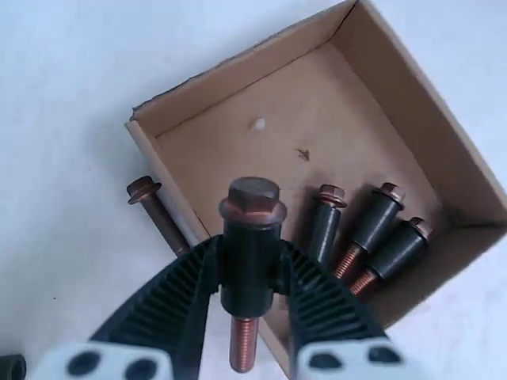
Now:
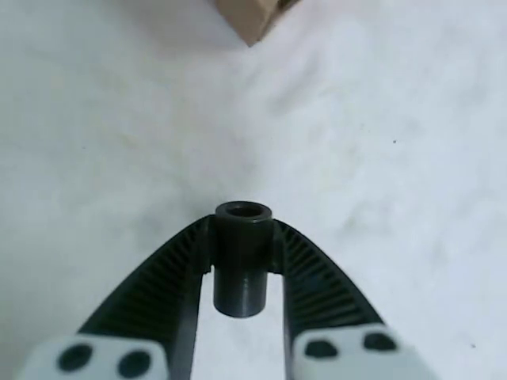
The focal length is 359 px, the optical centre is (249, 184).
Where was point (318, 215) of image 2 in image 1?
out of view
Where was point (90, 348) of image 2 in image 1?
on the gripper
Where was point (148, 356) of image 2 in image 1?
on the gripper
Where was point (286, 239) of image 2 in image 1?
on the gripper
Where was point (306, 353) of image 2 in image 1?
on the gripper
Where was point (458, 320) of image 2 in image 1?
out of view
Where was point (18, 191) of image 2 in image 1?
out of view
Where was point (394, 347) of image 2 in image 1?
on the gripper
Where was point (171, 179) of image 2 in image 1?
out of view
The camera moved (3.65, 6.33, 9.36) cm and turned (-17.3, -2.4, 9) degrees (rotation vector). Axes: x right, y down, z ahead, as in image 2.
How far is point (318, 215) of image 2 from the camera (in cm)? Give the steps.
Same point in image 1: out of view, so can't triangulate
Depth by eye ≈ 17.0 cm
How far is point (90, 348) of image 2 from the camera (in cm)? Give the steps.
Same point in image 1: it moves with the camera, so can't triangulate
Depth by eye ≈ 7.5 cm
